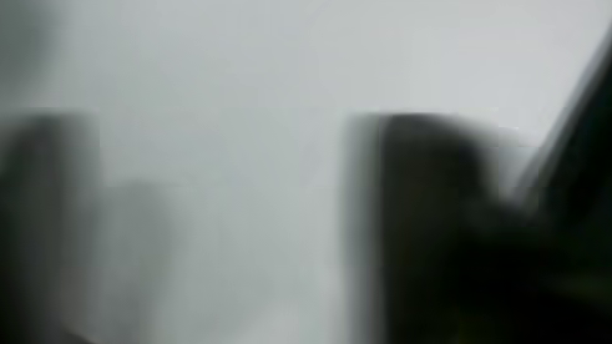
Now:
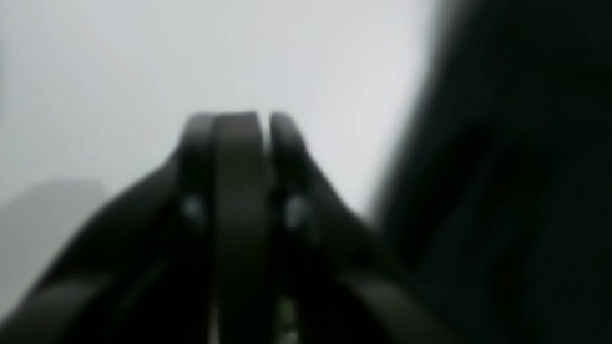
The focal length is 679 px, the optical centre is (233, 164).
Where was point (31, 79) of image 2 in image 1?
out of view
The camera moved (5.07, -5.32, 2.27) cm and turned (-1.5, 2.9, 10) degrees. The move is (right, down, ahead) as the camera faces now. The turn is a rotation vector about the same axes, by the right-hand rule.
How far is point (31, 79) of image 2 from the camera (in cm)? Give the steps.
Match in image 1: out of view, so can't triangulate
Depth by eye: about 17.5 cm
